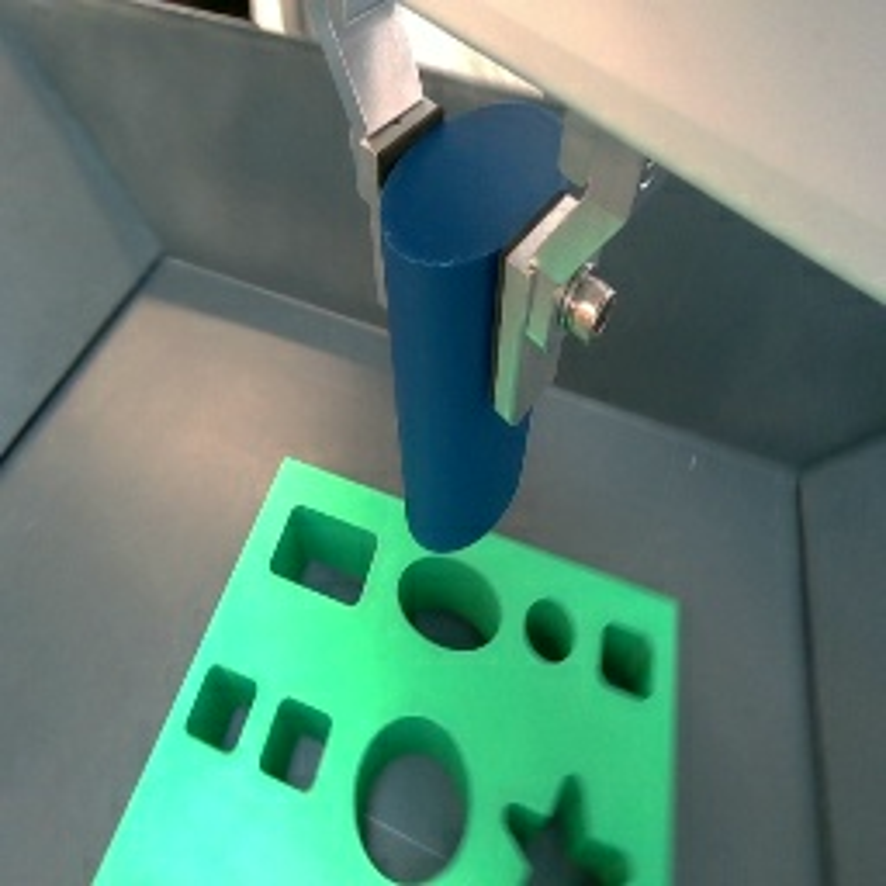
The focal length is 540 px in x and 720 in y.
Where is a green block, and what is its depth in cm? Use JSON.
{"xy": [330, 635], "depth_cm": 27.2}
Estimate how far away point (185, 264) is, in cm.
47.7
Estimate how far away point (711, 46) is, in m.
0.062
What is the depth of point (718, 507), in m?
0.373
